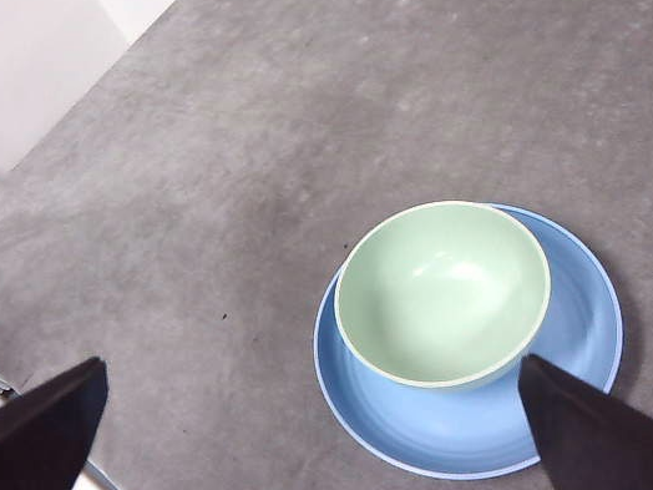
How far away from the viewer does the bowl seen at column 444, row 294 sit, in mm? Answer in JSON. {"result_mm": 412}
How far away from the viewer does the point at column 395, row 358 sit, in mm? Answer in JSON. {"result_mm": 386}
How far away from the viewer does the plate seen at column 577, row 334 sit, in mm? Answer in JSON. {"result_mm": 365}
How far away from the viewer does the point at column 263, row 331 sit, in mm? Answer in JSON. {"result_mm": 461}
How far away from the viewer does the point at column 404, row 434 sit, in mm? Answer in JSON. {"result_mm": 367}
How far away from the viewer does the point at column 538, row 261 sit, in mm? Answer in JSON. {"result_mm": 356}
